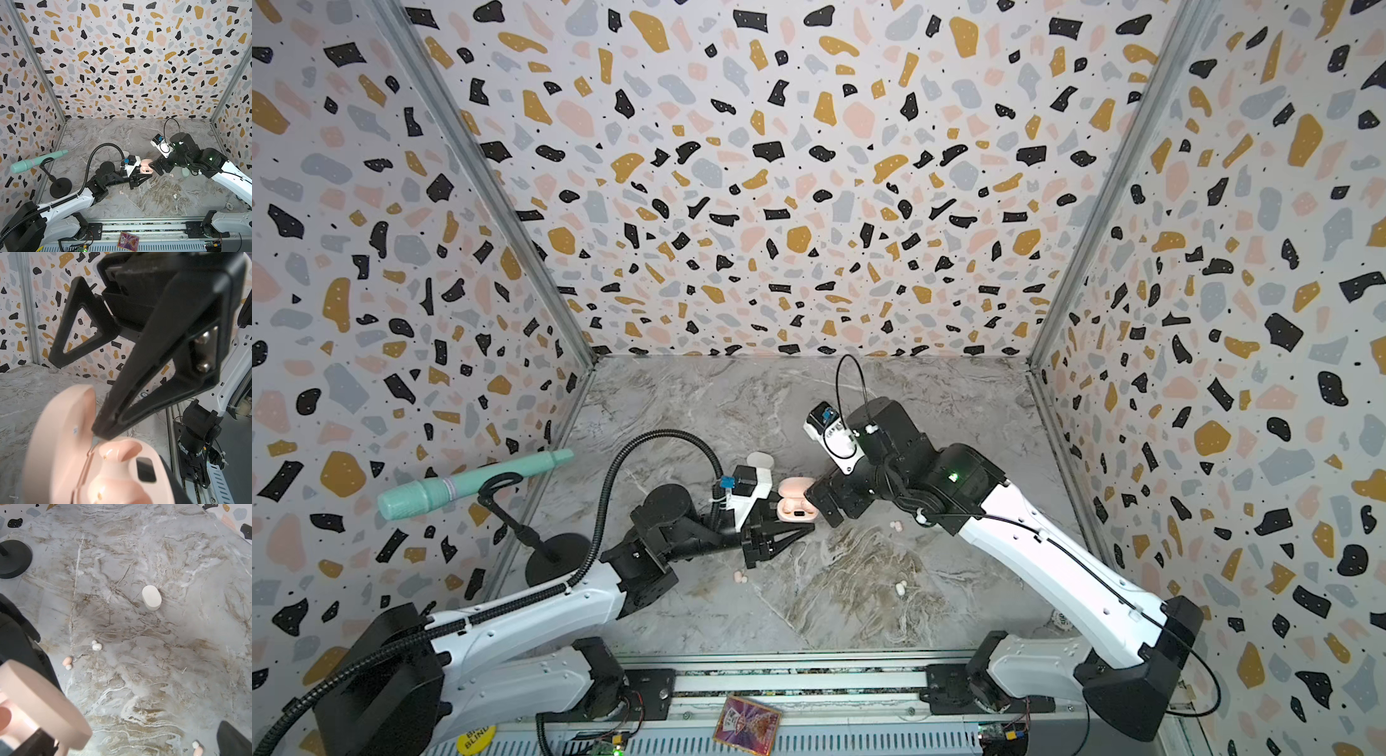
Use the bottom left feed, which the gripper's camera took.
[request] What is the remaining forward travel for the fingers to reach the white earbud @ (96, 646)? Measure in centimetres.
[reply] About 26.6cm, forward only.
